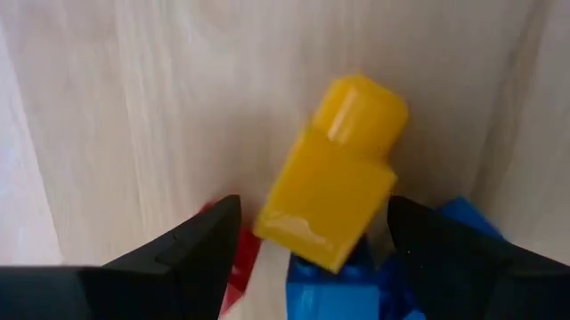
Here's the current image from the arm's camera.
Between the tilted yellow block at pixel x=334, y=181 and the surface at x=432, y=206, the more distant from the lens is the surface at x=432, y=206.
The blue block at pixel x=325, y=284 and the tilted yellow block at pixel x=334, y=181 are 1.4 inches apart.
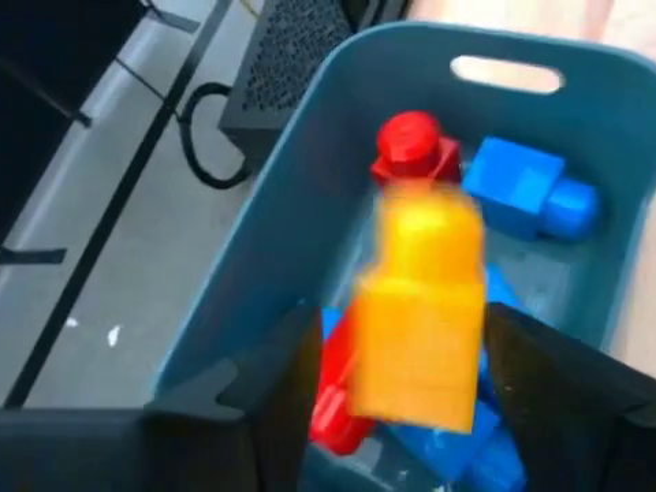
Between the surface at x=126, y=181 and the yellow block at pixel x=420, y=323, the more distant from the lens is the surface at x=126, y=181.
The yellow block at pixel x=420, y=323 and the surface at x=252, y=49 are 28.3 inches apart.
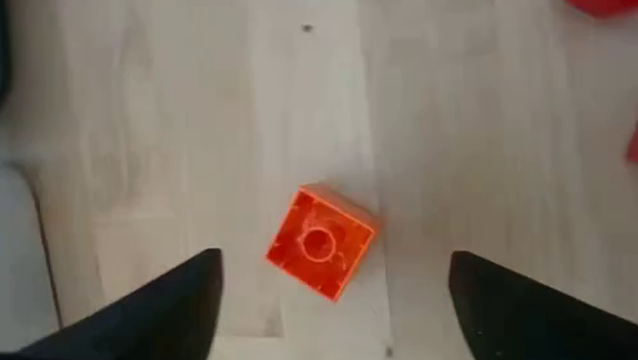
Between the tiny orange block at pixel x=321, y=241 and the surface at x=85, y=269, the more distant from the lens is the surface at x=85, y=269.
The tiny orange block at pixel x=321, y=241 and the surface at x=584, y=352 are 3.8 inches apart.
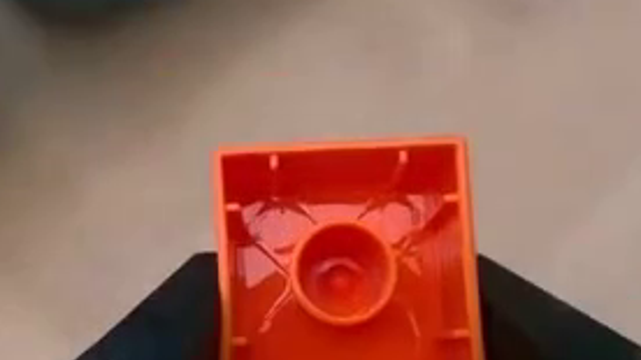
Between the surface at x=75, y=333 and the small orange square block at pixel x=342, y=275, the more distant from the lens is the surface at x=75, y=333.
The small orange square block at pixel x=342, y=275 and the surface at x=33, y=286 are 4.8 inches apart.
